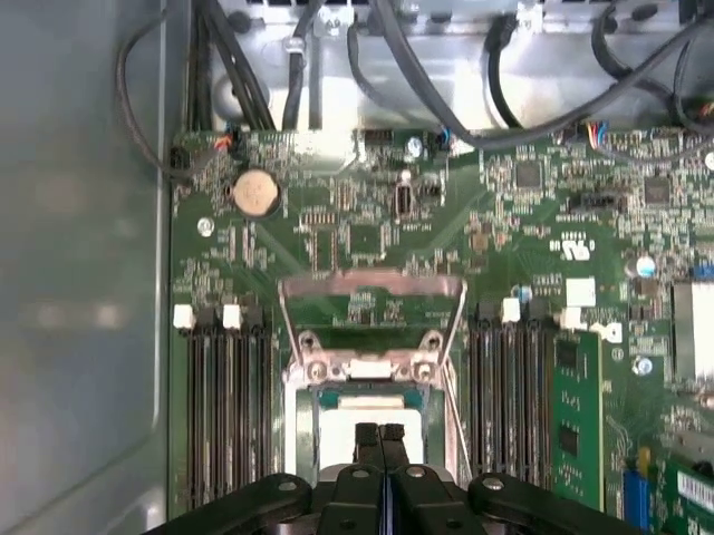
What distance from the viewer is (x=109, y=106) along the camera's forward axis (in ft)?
0.513

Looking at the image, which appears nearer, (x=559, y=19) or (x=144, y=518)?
(x=144, y=518)

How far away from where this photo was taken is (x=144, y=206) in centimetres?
18.2

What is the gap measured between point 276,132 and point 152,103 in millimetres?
53

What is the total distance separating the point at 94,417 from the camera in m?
0.147

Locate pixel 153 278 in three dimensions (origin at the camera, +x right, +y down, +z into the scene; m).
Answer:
(-0.086, 0.002, 0.190)

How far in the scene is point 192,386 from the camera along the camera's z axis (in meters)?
0.195

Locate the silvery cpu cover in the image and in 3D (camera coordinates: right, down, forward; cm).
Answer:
[363, 367], at (0.4, 4.1, 19.1)

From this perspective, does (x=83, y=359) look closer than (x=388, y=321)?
Yes

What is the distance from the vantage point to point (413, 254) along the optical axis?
0.651 feet

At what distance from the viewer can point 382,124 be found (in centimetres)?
21.5

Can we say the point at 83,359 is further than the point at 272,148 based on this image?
No

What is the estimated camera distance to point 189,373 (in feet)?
0.639

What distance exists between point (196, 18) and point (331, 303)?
15.4 centimetres

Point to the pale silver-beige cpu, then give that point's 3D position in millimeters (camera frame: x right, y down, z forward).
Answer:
(341, 420), at (-5, 63, 188)

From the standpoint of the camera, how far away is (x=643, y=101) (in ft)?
0.689

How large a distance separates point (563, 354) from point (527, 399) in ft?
0.088

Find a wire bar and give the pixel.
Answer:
(367, 284)

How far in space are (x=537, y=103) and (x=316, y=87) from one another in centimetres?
10.8

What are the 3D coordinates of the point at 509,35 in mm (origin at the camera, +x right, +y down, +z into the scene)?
(73, -113, 208)
